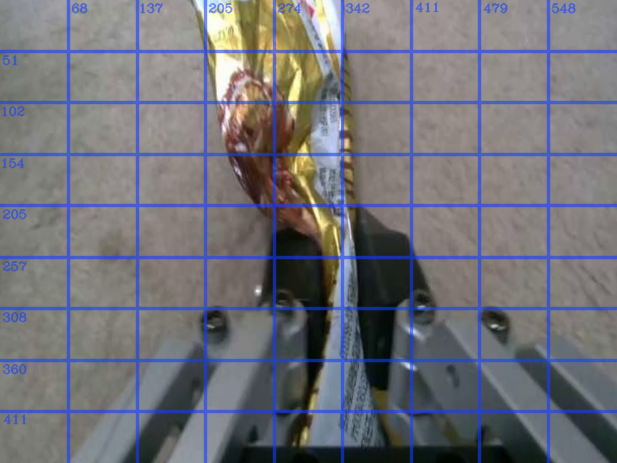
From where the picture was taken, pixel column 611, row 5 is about 179 mm away.
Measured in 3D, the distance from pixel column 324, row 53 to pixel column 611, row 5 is 175 mm.
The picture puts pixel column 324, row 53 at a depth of 116 mm.
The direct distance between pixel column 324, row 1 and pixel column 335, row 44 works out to 12 mm.
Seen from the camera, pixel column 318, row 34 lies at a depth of 116 mm.
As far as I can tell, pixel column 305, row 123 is 113 mm from the camera.
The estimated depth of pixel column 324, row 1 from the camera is 120 mm.
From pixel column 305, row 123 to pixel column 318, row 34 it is 25 mm.
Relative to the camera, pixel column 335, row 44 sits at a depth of 121 mm.
